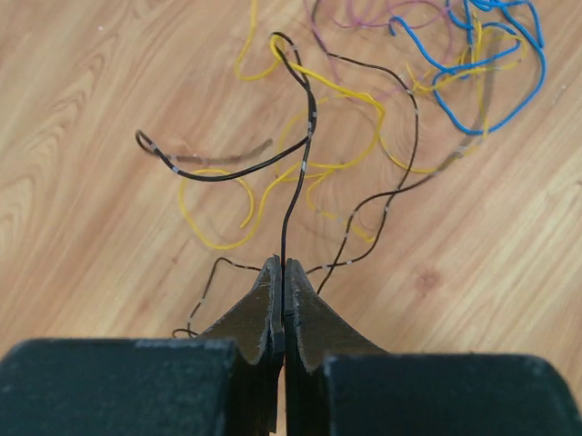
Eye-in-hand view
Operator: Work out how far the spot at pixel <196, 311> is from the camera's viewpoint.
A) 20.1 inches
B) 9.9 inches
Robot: B) 9.9 inches
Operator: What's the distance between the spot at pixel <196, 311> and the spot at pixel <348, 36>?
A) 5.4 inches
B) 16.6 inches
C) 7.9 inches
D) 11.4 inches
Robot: C) 7.9 inches
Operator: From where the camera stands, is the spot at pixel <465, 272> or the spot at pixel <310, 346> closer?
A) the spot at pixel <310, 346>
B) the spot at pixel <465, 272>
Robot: A) the spot at pixel <310, 346>
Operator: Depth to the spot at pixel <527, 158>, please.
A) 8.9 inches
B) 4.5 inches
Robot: A) 8.9 inches
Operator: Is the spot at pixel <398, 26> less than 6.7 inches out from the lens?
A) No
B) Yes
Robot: A) No
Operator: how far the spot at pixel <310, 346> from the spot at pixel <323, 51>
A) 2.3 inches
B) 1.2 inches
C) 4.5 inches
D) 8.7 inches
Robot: D) 8.7 inches
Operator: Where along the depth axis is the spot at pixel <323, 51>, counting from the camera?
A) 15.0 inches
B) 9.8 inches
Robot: B) 9.8 inches
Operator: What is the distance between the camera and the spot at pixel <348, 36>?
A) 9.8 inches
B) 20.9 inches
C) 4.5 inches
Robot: A) 9.8 inches
